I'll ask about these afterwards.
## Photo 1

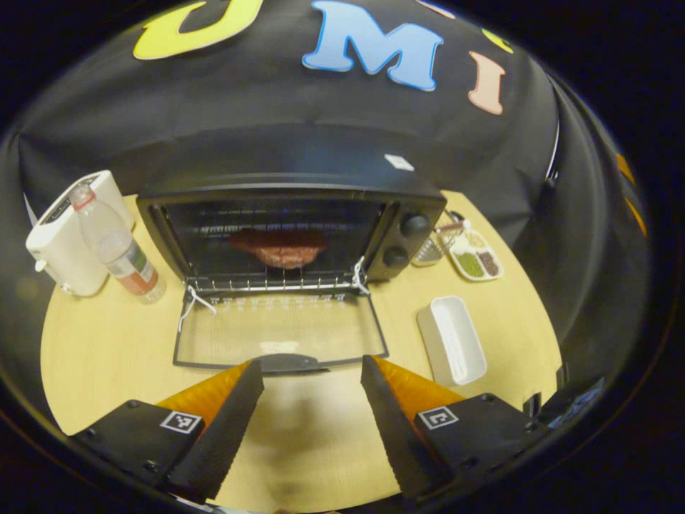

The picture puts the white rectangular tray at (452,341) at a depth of 32.0 centimetres.
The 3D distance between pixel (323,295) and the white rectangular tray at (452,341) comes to 23.0 centimetres.
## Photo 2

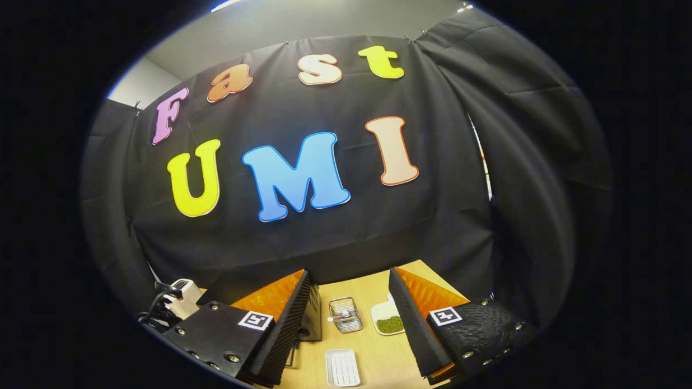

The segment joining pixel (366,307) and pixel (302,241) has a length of 35.3 centimetres.
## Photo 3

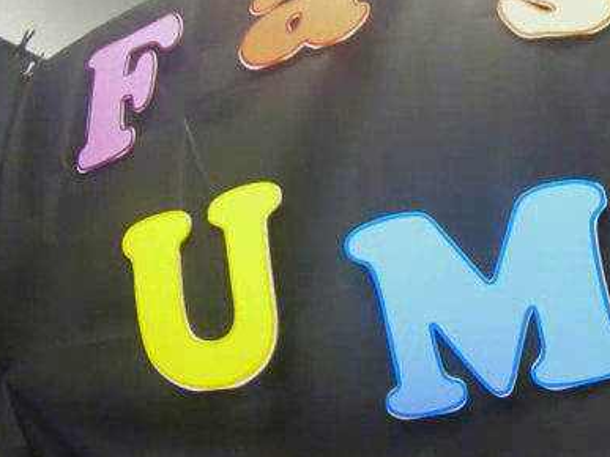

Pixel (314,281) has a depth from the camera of 72.0 centimetres.
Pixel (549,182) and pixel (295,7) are 56.5 centimetres apart.
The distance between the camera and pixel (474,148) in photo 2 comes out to 62.4 centimetres.
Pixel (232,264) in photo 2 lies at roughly 59.2 centimetres from the camera.
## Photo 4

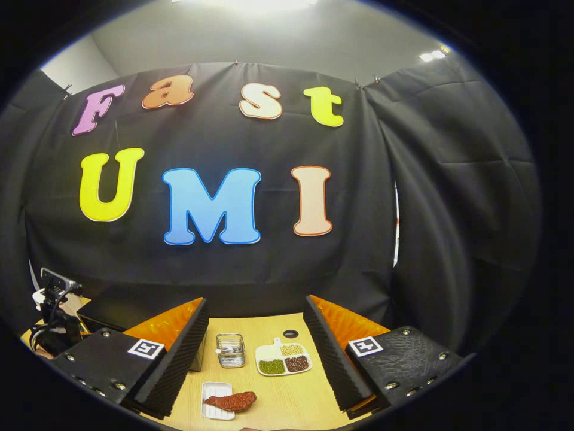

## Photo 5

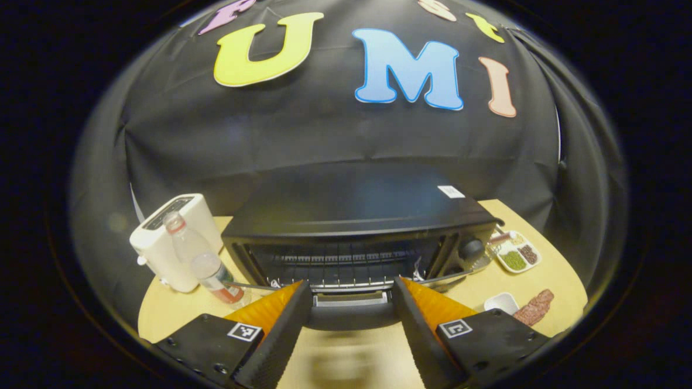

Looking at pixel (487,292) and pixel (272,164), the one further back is pixel (272,164).
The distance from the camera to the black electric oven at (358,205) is 22.7 centimetres.
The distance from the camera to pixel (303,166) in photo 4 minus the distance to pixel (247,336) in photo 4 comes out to 23.3 centimetres.
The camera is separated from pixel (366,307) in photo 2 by 46.3 centimetres.
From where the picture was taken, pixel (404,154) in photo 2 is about 67.5 centimetres away.
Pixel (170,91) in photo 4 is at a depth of 54.0 centimetres.
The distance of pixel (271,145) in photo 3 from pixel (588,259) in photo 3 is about 50.5 centimetres.
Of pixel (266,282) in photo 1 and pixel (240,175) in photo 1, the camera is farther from pixel (266,282) in photo 1.
